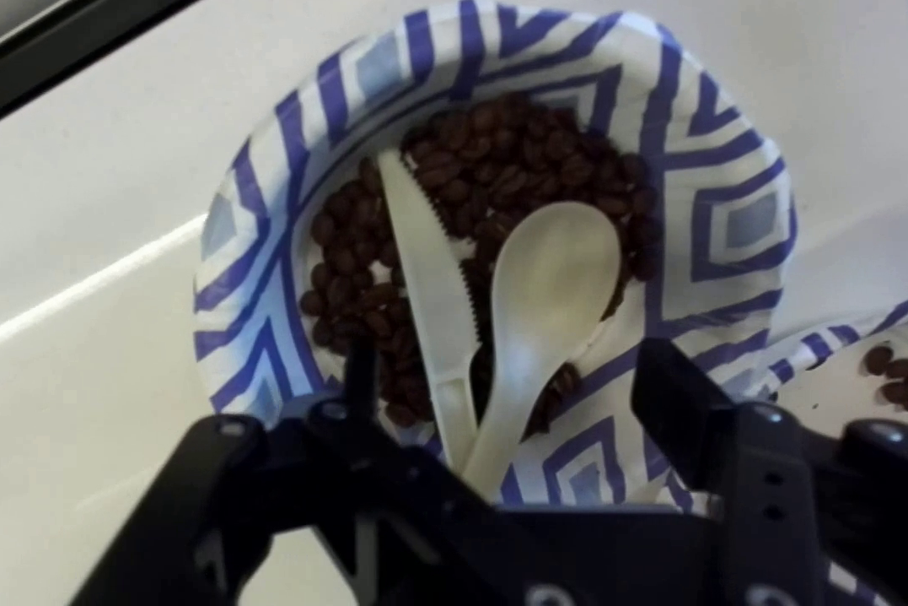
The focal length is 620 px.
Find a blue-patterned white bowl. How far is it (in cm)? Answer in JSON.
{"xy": [471, 50], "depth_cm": 13.0}
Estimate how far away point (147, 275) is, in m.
0.18
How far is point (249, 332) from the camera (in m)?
0.15
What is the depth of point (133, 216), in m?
0.17
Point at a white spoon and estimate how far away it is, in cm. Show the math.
Position in the image: (557, 265)
Edge pixels: (471, 452), (588, 205)
Size in the image = sqrt((588 - 471)**2 + (452 - 205)**2) = 273 px
Real size ~ 7.6 cm
Distance = focal length * real size / size in the image = 620 * 7.6 / 273 = 17.3 cm
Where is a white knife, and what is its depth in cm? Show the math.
Position in the image: (437, 290)
Edge pixels: (410, 172), (472, 444)
Size in the image = sqrt((472 - 410)**2 + (444 - 172)**2) = 279 px
Real size ~ 7.9 cm
Distance = focal length * real size / size in the image = 620 * 7.9 / 279 = 17.6 cm
